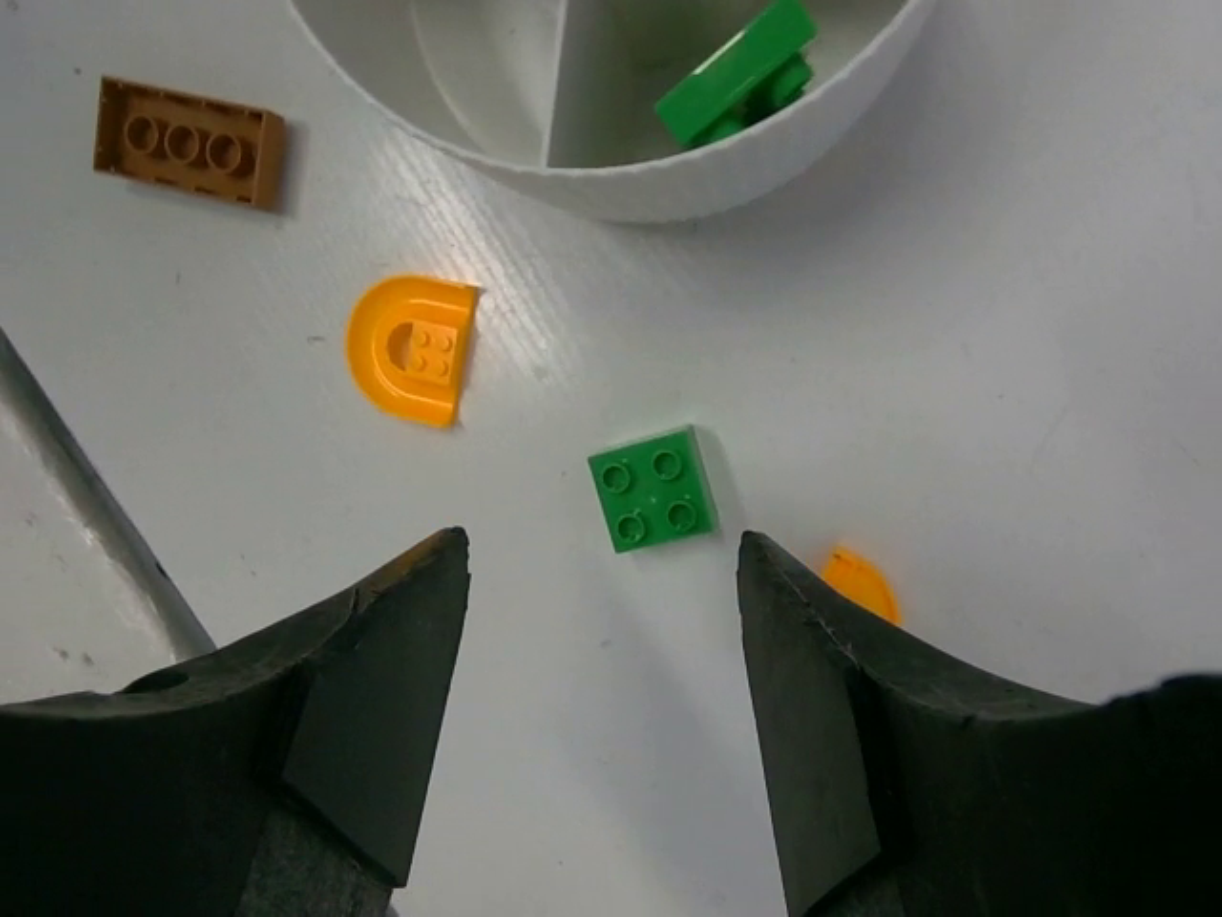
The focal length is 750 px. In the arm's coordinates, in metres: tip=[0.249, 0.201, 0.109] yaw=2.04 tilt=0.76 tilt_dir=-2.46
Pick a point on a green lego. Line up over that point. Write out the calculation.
Green lego: at (652, 486)
Spot straight below the gripper: (663, 481)
Gap right in the picture ≈ -0.004 m
Gap up in the picture ≈ -0.002 m
Picture right, in the arm's axes = (cos(yaw), sin(yaw)) = (cos(2.04), sin(2.04)) = (-0.452, 0.892)
Picture up, in the arm's axes = (-sin(yaw), cos(yaw)) = (-0.892, -0.452)
Move = gap right × picture right + gap up × picture up = -0.004 × (-0.452, 0.892) + (-0.002) × (-0.892, -0.452) = (0.004, -0.003) m
Goal = tip + move = (0.249, 0.201) + (0.004, -0.003) = (0.253, 0.198) m
Distance to move = √(0.004² + (-0.003)²) = 0.005 m
Lined up to begin with (within 0.02 m)? 0.005 < 0.02, so yes
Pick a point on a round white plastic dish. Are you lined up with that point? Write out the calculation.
Round white plastic dish: at (461, 94)
Spot straight below the gripper: (663, 481)
Gap right in the picture ≈ -0.058 m
Gap up in the picture ≈ 0.111 m
Picture right, in the arm's axes = (cos(yaw), sin(yaw)) = (cos(2.04), sin(2.04)) = (-0.452, 0.892)
Picture up, in the arm's axes = (-sin(yaw), cos(yaw)) = (-0.892, -0.452)
Move = gap right × picture right + gap up × picture up = -0.058 × (-0.452, 0.892) + 0.111 × (-0.892, -0.452) = (-0.073, -0.102) m
Goal = tip + move = (0.249, 0.201) + (-0.073, -0.102) = (0.176, 0.099) m
Distance to move = √((-0.073)² + (-0.102)²) = 0.125 m
Lined up (within 0.02 m)? 0.125 ≥ 0.02, so no
